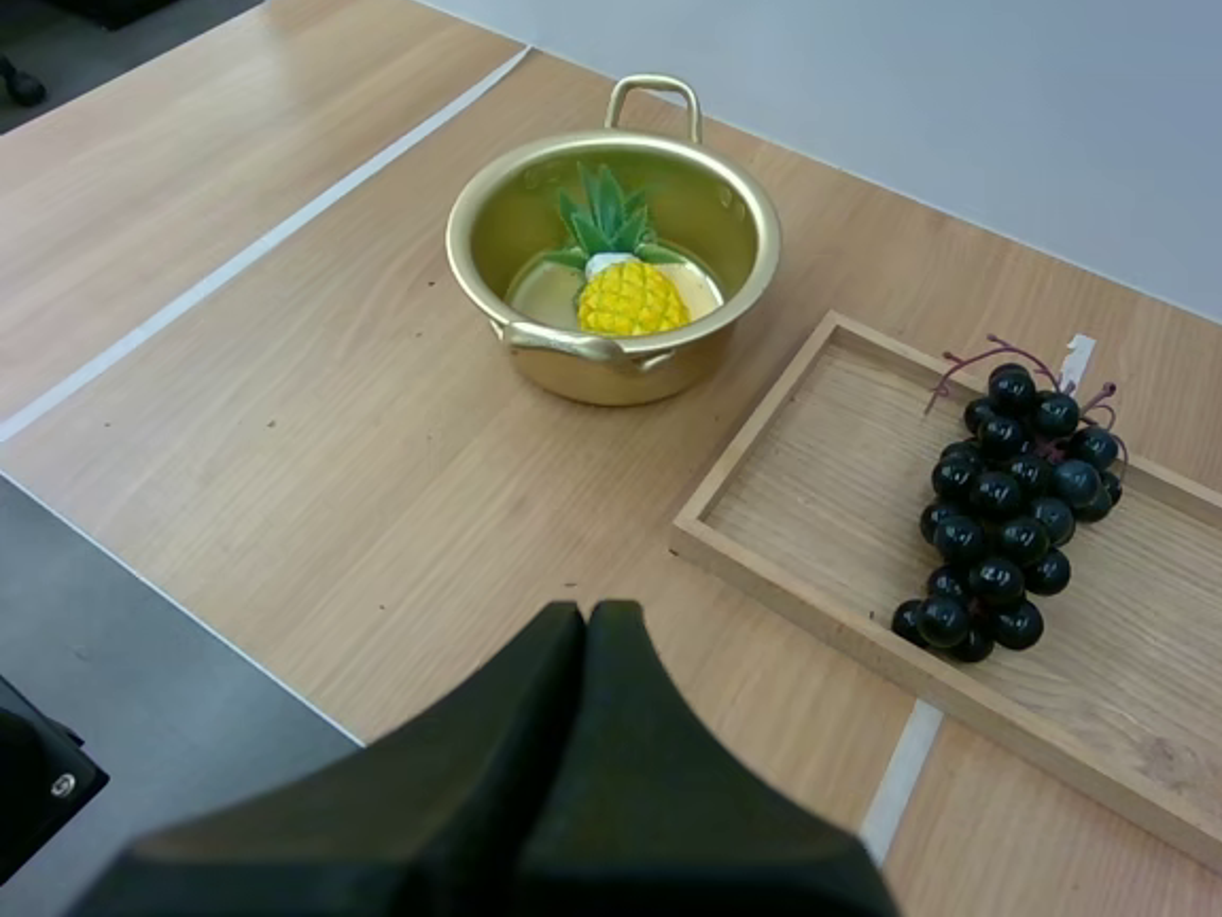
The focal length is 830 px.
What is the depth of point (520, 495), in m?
0.398
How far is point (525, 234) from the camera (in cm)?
46.6
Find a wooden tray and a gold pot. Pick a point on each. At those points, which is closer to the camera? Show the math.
Wooden tray: pixel (1161, 695), depth ≈ 34.5 cm
Gold pot: pixel (709, 211), depth ≈ 46.6 cm
Compare the depths: 34.5 < 46.6
Answer: wooden tray
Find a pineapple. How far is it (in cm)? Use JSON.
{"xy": [629, 300], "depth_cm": 40.0}
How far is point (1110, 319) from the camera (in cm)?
48.9
